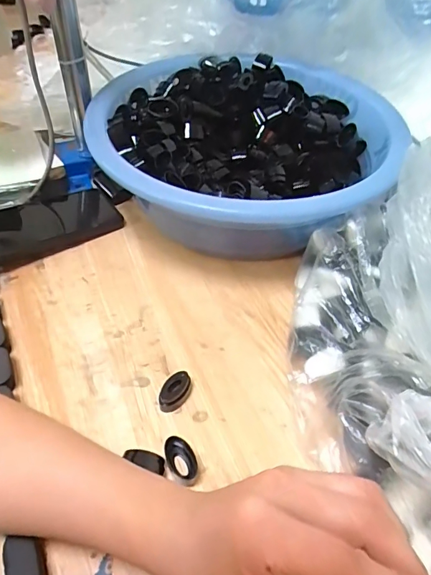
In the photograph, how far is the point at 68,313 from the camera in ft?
1.357

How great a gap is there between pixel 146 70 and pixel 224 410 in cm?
46.1

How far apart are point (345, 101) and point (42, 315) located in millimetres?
464

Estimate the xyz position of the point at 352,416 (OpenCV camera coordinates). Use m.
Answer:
(0.091, 0.086, 0.284)

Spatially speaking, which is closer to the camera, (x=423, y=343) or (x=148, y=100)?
(x=423, y=343)

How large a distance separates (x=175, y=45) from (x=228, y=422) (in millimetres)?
549

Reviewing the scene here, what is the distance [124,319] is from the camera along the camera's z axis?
0.412 m

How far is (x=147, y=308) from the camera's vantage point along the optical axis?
0.423 metres

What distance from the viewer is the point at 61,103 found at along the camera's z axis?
601 mm

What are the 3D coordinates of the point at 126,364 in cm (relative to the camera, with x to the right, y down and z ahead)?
(-7.9, 6.9, 37.8)

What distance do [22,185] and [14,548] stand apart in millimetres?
374

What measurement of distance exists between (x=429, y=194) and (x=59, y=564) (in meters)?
0.375

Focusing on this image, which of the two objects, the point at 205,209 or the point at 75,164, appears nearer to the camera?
the point at 205,209

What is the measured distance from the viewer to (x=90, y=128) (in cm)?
46.2

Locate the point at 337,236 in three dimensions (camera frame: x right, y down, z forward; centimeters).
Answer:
(11.3, -4.7, 39.3)

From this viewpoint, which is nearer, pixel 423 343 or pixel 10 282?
pixel 423 343

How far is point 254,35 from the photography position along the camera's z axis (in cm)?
62.2

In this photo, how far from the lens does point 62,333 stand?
1.308 feet

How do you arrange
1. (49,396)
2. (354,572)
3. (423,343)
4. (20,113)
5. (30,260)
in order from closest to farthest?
(354,572), (423,343), (49,396), (30,260), (20,113)

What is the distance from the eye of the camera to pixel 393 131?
0.473m

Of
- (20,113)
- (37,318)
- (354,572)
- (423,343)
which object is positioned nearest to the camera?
(354,572)

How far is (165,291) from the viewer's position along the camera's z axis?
0.438 m

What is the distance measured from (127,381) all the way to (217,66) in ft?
1.528
